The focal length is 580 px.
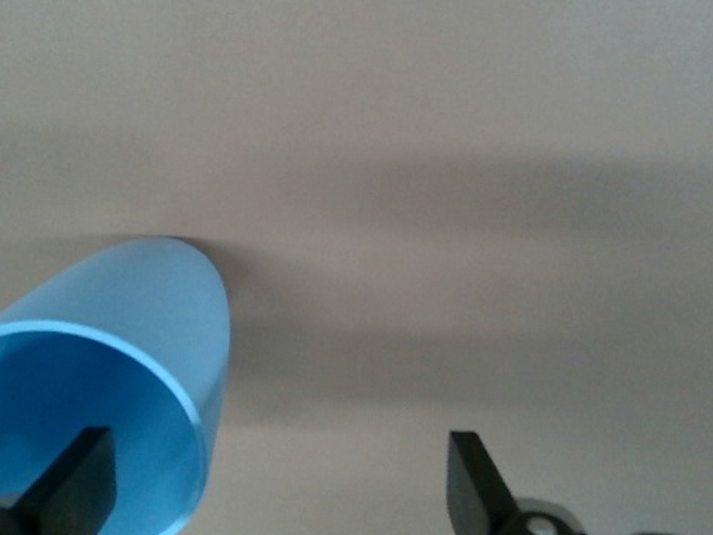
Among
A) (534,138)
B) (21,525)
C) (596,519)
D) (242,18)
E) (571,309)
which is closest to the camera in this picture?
(21,525)

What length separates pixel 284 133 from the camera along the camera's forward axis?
8.86 inches

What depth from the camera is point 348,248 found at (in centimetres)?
24.5

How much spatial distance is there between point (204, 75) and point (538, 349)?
0.616 ft

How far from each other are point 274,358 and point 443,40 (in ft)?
0.504

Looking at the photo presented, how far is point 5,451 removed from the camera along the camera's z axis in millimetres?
176

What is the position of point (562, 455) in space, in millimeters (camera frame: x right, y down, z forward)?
(101, 92, 292)

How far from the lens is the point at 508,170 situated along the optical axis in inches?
9.29

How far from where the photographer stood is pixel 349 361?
0.873 ft

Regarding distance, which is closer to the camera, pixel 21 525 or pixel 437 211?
pixel 21 525

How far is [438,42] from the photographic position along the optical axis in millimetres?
216

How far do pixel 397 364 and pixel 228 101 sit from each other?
138 mm

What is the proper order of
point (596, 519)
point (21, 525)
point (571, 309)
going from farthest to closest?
1. point (596, 519)
2. point (571, 309)
3. point (21, 525)

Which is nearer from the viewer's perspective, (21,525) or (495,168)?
(21,525)

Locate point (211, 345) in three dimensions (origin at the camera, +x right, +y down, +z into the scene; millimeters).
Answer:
(-47, 25, 185)

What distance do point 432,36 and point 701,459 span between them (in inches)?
9.64

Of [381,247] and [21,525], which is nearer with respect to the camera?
[21,525]

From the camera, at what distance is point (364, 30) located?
21.2cm

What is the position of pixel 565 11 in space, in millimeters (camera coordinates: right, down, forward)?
(78, -96, 214)

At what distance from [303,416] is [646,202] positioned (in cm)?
17.9

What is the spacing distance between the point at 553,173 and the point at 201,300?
14.9 centimetres

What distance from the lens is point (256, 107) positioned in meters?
0.221

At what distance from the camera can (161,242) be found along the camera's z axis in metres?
0.229
